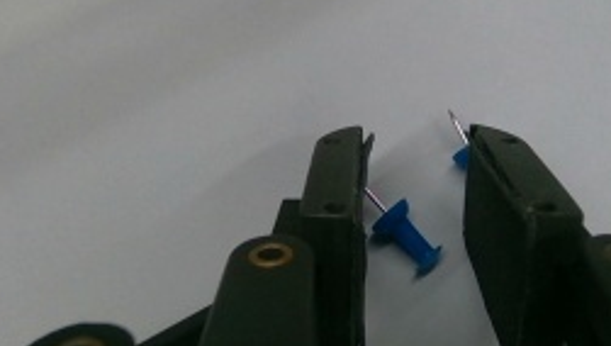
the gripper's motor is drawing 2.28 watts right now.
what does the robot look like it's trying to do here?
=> it seems to be picking up a push pin from a pale surface.
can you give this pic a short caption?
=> gripper jaws near blue push pins
The blue pushpin near <405, 237> closer than 20 centimeters to the lens?
=> yes
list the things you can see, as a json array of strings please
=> ["blue push pin", "blue push pin", "dark gripper jaws", "pale surface"]
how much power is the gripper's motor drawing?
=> 2.28 watts
What distance is the surface at <225, 52> from the camera at?
=> 13.0 centimeters
What is the distance between the blue pushpin near <405, 237> and the surface at <69, 242>, measured point to point?
=> 7.0 centimeters
